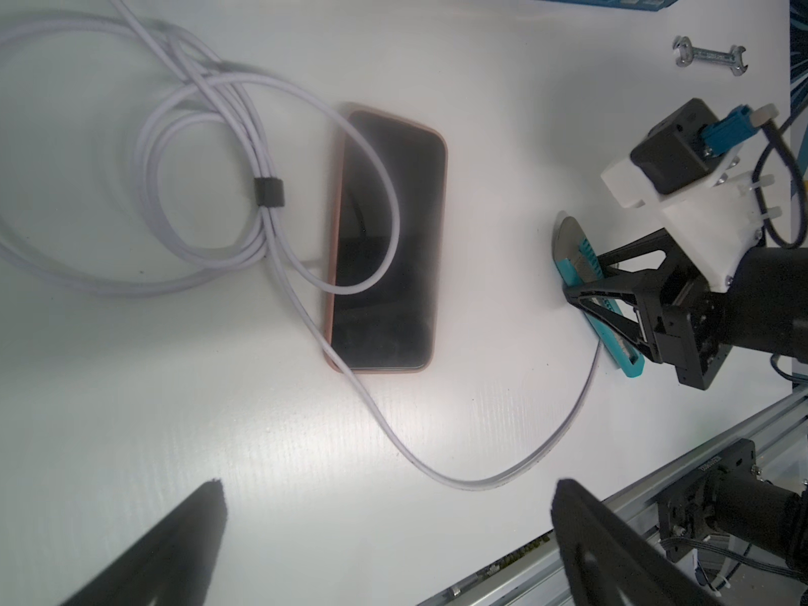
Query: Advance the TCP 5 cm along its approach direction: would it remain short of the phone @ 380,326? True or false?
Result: true
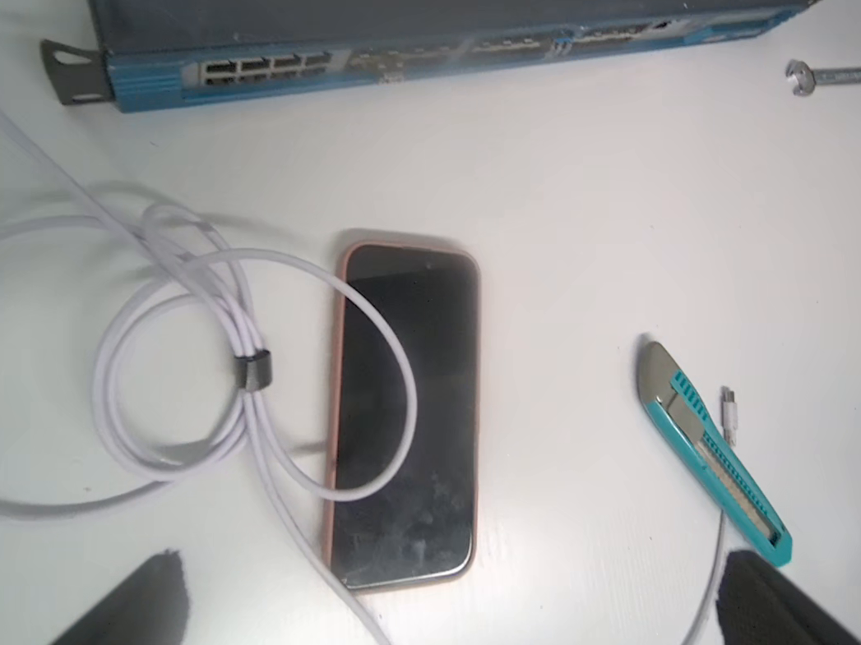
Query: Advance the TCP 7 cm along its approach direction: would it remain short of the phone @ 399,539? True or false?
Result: true
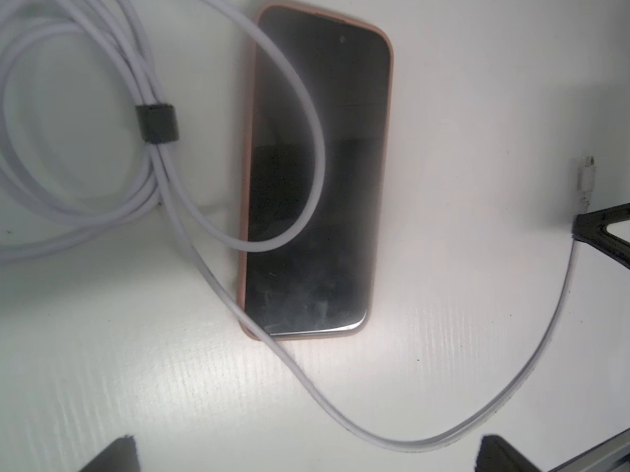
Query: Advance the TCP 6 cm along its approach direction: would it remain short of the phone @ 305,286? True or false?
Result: true
